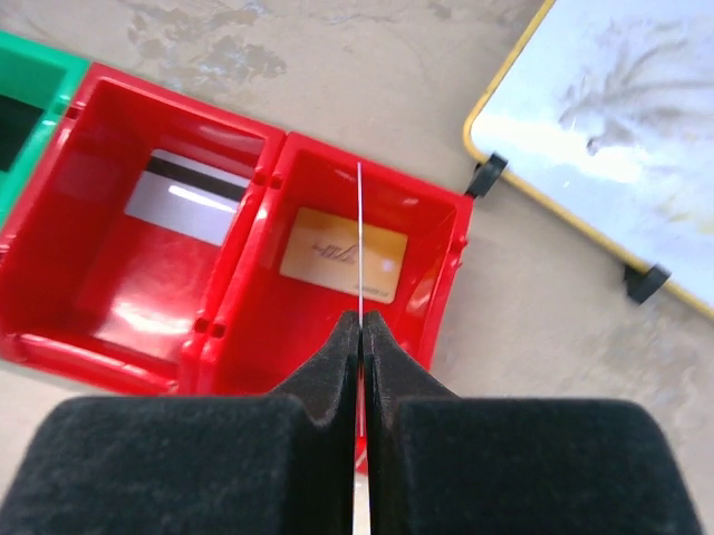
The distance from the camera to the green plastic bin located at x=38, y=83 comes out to 281 mm.
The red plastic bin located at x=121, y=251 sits 305 mm from the camera.
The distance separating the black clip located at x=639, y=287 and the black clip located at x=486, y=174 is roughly 145 mm.
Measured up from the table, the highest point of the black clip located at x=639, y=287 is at 34 mm.
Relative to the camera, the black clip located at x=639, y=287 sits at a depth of 326 mm.
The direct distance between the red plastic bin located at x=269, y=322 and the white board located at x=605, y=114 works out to 277 mm.
